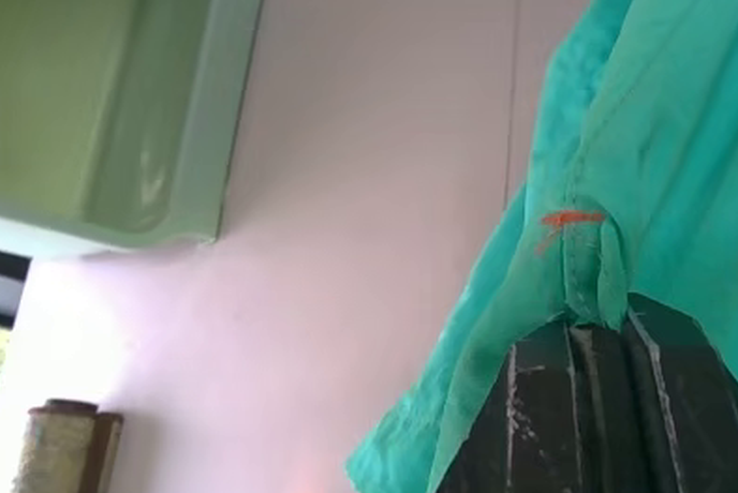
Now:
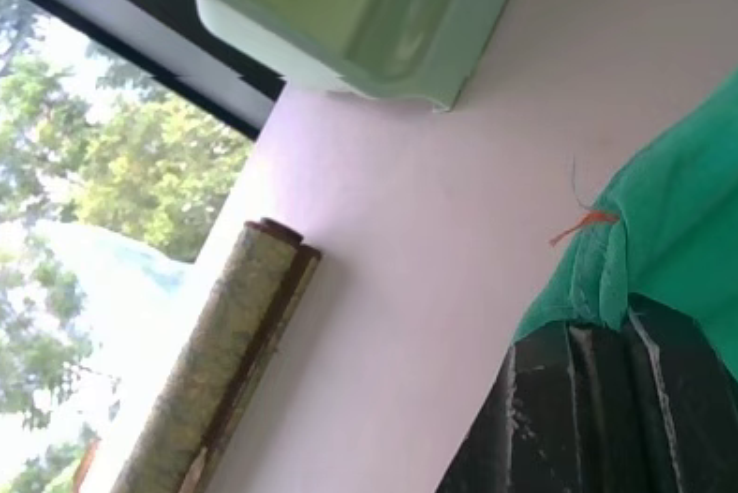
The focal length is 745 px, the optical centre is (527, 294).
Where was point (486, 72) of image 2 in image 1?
[240, 197]
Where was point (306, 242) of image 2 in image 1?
[102, 410]
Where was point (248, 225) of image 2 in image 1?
[32, 413]
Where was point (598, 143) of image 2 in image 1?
[365, 234]
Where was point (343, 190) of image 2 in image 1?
[127, 347]
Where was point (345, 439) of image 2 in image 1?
out of view
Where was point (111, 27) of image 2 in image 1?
out of view
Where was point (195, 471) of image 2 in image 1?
out of view
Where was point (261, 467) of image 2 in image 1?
out of view
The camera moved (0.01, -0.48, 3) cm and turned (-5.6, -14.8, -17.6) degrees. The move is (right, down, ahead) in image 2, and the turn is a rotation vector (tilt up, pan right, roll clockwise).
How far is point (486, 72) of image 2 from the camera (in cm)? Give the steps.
In image 1: (240, 197)
Lens distortion: small
With the camera's turn undone = (240, 197) rotated by (5.6, 14.8, 17.6) degrees = (490, 79)
Disparity in y = 79 - 72 = 7 px, too small to triangulate
Estimated depth ~ 39.2 cm
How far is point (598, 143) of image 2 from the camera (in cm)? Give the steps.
In image 1: (365, 234)
Lens distortion: small
With the camera's turn undone = (365, 234) rotated by (5.6, 14.8, 17.6) degrees = (593, 146)
Disparity in x = 593 - 598 = -5 px, too small to triangulate
Estimated depth ~ 31.8 cm
